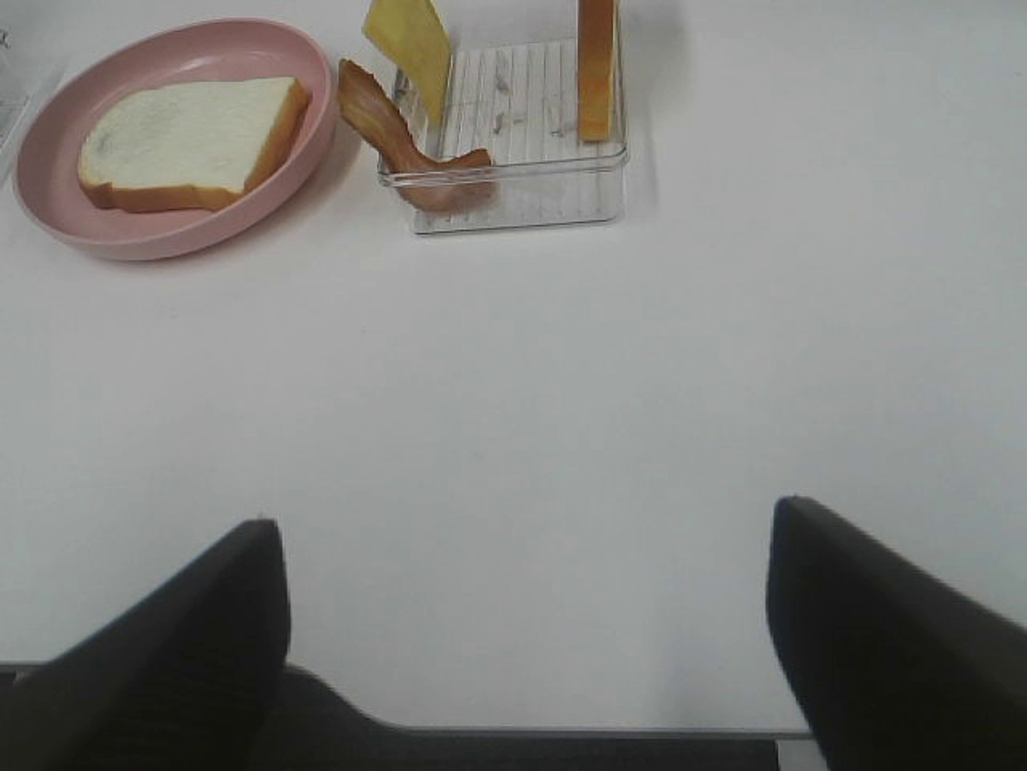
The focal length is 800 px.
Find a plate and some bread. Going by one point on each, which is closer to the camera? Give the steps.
Plate: at (227, 48), depth ≈ 56.9 cm
Bread: at (183, 145), depth ≈ 49.3 cm
Compare the depths: 49.3 < 56.9
Closer to the camera: bread
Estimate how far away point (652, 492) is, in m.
0.35
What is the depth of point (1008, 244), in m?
0.40
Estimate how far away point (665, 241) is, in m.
0.43
